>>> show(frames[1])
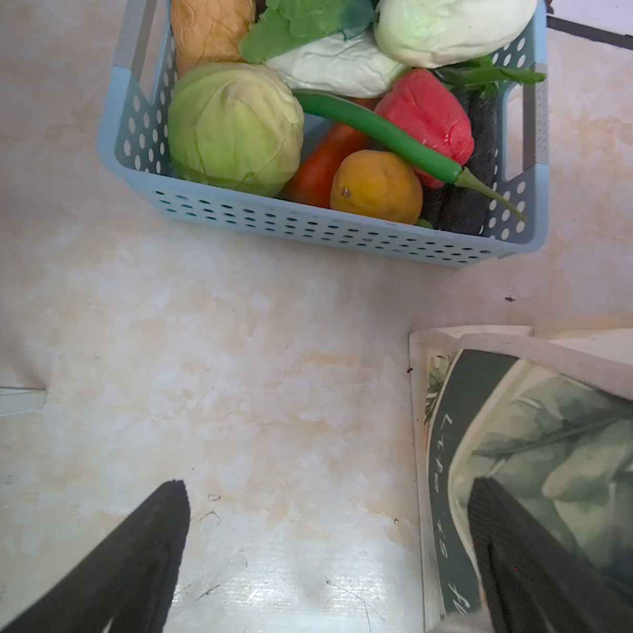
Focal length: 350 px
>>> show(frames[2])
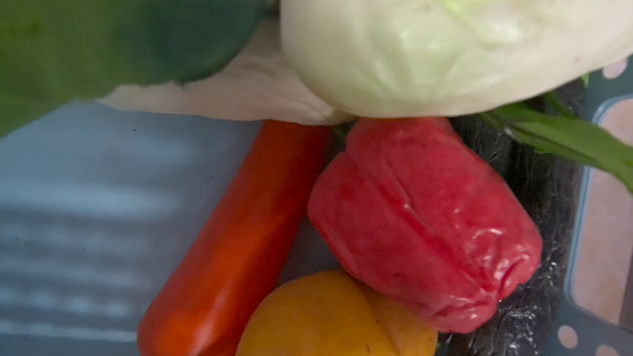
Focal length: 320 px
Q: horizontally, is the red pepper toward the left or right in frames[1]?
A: Right.
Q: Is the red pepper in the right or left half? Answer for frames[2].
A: Right.
